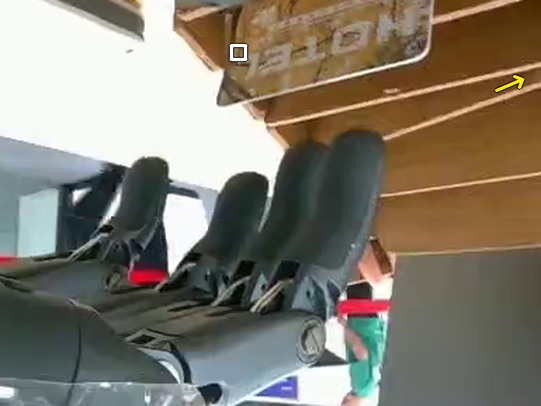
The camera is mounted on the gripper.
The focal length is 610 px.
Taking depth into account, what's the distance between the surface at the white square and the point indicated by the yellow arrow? 8.4 cm
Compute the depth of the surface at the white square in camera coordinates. 15.5 cm
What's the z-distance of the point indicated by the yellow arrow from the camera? 17.5 cm
